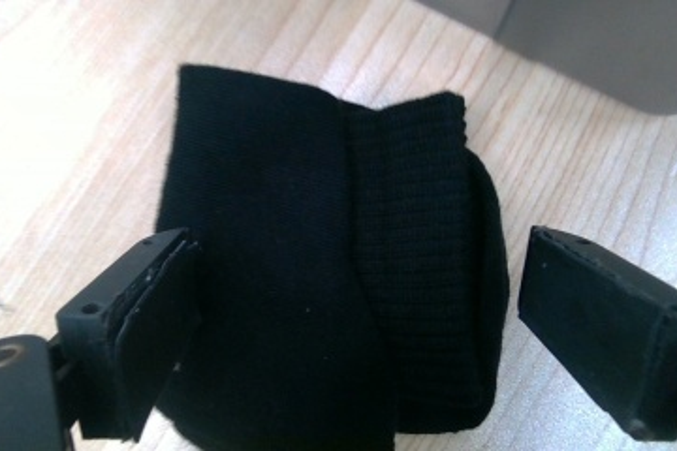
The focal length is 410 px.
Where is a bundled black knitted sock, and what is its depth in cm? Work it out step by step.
Pixel: (331, 192)
Edge pixels: (202, 257), (503, 257)
Apparent size = 503 − 202 = 301 px
True size ≈ 6.8 cm
Depth = focal length × true size / apparent size = 410 × 6.8 / 301 = 9.3 cm
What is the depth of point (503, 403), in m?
0.114
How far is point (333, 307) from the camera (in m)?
0.090
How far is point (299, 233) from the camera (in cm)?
9.5
